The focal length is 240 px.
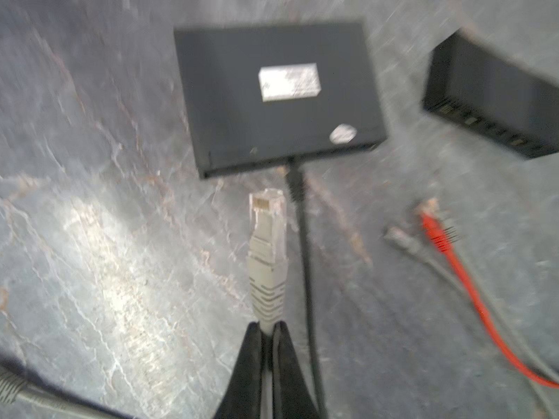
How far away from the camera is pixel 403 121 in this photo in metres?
0.24

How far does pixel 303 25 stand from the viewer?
0.19 meters

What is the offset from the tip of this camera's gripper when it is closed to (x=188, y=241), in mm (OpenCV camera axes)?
(-63, -24, 83)

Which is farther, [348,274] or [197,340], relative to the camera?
[348,274]

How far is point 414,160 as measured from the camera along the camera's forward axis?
23.6 cm

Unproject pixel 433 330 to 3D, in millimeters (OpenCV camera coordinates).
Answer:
(139, 103, 228)

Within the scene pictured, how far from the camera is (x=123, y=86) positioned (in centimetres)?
17.4

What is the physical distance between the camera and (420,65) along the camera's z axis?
247 millimetres

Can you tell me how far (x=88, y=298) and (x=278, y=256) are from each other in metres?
0.16

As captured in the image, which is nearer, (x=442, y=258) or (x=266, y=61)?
(x=266, y=61)

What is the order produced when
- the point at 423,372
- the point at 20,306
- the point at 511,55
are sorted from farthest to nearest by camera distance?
the point at 511,55
the point at 423,372
the point at 20,306

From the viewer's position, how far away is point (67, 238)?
0.520 feet

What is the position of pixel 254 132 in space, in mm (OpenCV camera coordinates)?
(-19, -54, 173)

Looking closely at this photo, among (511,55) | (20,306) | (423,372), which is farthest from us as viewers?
(511,55)

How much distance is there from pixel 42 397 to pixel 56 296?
0.06 metres

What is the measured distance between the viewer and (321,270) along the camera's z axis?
0.20m

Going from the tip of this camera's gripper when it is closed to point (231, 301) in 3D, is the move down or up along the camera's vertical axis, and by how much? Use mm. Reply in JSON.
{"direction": "down", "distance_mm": 20}

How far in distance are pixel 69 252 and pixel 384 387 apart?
0.27 meters

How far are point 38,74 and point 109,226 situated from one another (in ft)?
0.39

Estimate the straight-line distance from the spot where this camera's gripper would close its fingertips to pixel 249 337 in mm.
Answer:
14

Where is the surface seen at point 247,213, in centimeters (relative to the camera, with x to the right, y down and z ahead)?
(-2.6, 0.3, 19.2)

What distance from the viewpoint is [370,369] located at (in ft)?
0.69

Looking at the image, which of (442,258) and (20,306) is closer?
(20,306)

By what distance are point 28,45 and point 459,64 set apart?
0.36 m

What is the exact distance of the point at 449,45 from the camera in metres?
0.23

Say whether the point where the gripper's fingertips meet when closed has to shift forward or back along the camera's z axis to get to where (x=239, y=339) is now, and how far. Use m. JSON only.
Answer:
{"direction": "forward", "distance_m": 0.088}

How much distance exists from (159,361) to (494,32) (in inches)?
17.82
